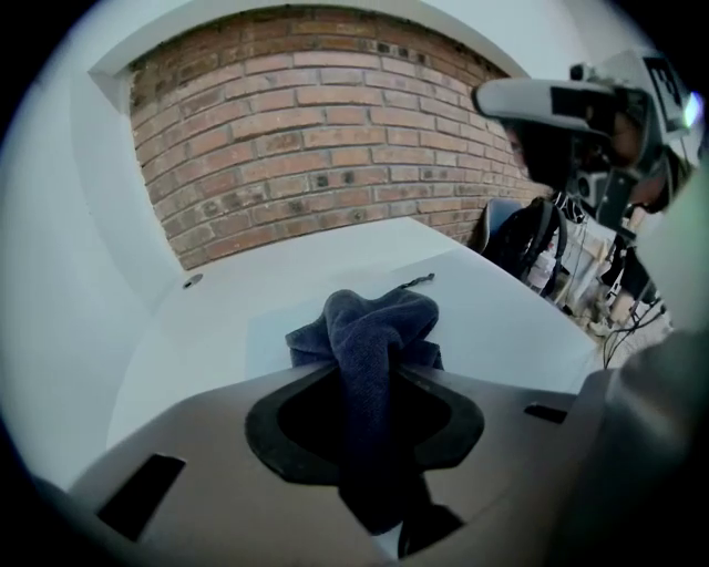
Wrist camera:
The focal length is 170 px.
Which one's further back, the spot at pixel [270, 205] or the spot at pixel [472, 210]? The spot at pixel [472, 210]
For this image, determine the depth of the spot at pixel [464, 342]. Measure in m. ~0.18 meters
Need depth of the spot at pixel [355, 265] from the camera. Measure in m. ~0.34 meters
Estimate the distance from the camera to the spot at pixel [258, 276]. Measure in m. ~0.34 meters
